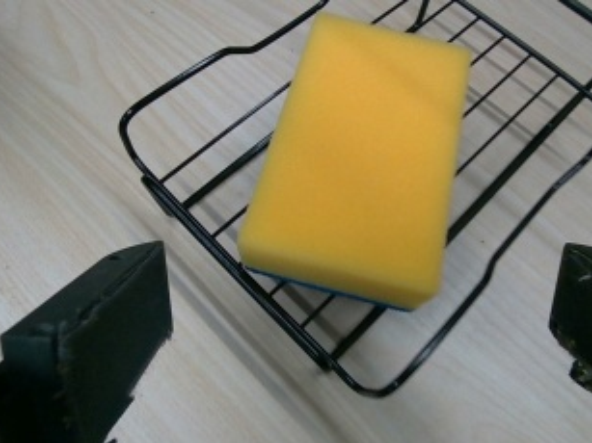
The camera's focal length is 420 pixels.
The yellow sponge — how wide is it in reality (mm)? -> The yellow sponge: about 68 mm.
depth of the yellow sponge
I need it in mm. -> I'd say 144 mm.
